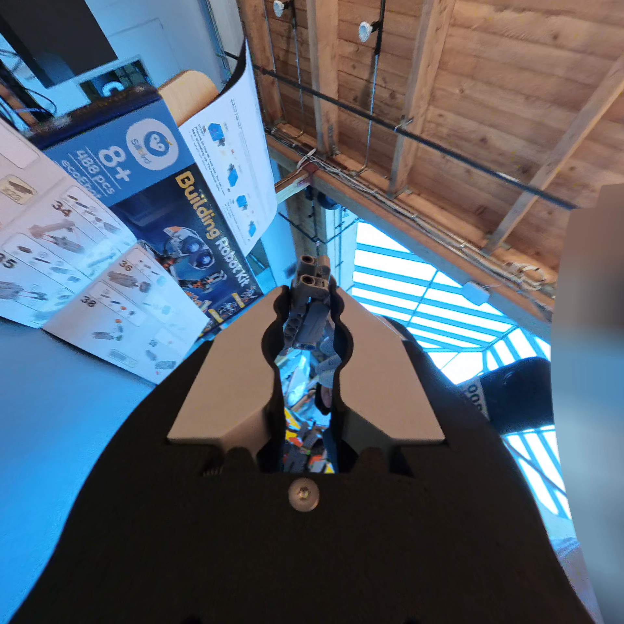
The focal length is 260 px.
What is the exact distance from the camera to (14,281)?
0.207 m

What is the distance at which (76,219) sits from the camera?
23.3 cm

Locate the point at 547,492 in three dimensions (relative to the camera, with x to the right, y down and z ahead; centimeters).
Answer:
(440.6, 337.9, 489.9)

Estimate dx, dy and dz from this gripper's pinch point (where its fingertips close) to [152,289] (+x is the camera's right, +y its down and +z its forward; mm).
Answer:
(-200, -14, 177)

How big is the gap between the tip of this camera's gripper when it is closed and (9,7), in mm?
1625

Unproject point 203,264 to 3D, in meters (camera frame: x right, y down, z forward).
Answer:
(-0.157, -0.068, 0.378)

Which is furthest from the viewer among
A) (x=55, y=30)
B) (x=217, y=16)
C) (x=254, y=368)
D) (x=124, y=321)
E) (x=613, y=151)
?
(x=217, y=16)

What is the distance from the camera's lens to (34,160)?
20.8 centimetres

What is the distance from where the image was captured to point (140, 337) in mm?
337

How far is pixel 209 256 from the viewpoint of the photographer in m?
0.376

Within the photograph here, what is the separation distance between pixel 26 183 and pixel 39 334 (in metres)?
0.133

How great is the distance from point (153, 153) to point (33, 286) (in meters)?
0.163

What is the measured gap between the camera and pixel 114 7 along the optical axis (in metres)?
2.823

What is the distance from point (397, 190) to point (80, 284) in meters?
3.401

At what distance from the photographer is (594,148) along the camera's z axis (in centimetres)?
180.6

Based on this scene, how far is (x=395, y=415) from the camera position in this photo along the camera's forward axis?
68 mm

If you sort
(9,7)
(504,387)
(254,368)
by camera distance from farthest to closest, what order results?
(9,7) → (504,387) → (254,368)

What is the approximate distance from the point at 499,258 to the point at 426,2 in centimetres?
210.0

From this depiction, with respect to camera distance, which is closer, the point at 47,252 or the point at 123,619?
the point at 123,619

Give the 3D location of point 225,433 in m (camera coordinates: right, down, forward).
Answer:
(-0.021, 0.030, 0.065)

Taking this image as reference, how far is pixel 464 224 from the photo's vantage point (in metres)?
2.888

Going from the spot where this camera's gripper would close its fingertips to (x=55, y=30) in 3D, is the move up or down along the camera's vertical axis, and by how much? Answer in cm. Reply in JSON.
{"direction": "up", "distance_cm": 103.8}

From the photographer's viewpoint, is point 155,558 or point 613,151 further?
point 613,151

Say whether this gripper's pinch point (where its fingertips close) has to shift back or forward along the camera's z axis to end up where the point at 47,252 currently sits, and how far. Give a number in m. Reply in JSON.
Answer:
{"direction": "forward", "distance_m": 0.069}

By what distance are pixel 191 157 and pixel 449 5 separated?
9.198 feet

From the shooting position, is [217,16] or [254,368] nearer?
[254,368]

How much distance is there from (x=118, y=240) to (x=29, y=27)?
1.414 metres
